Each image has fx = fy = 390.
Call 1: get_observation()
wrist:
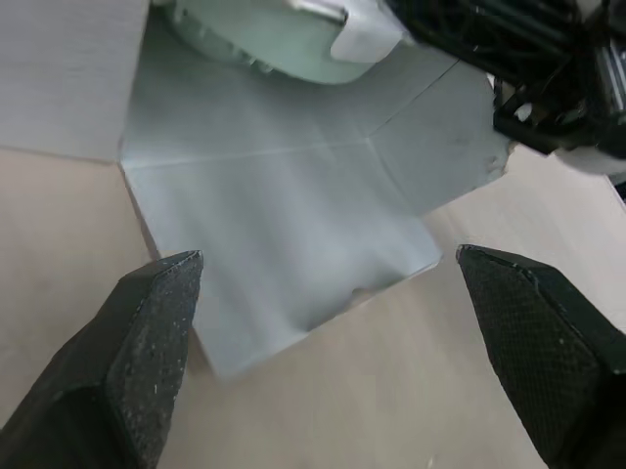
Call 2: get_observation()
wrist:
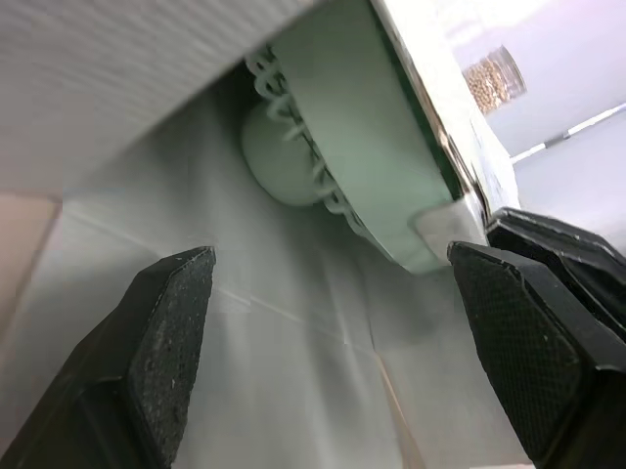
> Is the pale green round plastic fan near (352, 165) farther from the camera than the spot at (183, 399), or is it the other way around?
The pale green round plastic fan near (352, 165)
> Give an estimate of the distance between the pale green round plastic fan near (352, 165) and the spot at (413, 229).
~2.6 centimetres
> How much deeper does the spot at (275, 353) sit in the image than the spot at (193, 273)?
~4.9 centimetres
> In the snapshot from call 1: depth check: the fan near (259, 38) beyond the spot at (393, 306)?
Nope
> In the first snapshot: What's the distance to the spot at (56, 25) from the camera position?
~9.2 centimetres
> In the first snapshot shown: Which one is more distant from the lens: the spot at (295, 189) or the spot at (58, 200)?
The spot at (295, 189)
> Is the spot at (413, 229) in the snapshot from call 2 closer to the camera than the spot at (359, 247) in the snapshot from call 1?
Yep
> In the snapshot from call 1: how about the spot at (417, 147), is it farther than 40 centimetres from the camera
Nope
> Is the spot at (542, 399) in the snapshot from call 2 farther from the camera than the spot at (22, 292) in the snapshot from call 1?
Nope
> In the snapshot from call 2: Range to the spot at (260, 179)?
~16.3 centimetres
